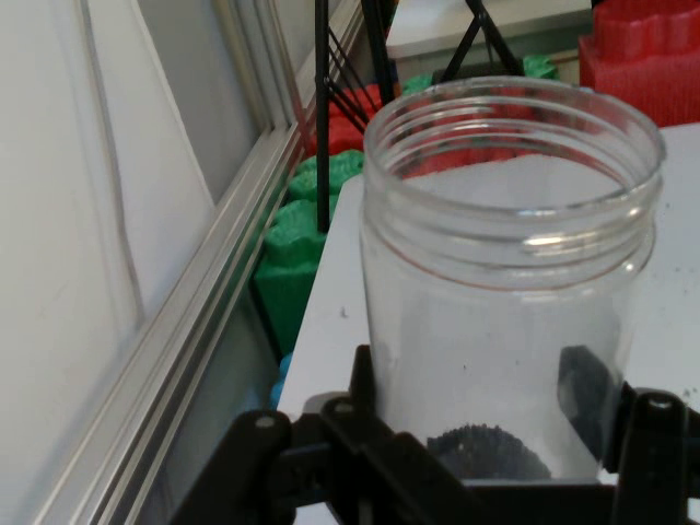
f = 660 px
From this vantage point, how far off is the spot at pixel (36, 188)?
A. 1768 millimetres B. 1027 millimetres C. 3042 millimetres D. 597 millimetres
D
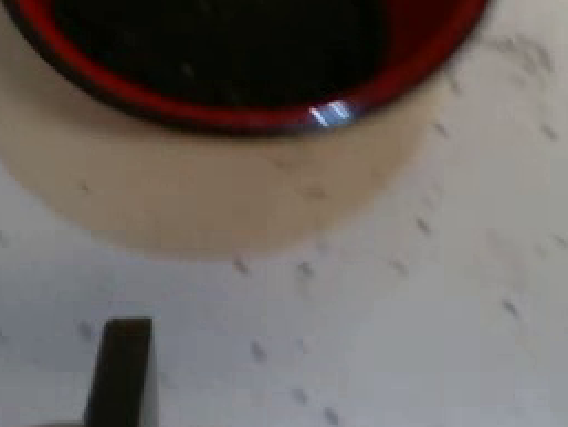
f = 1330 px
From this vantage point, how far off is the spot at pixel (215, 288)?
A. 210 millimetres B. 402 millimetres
B
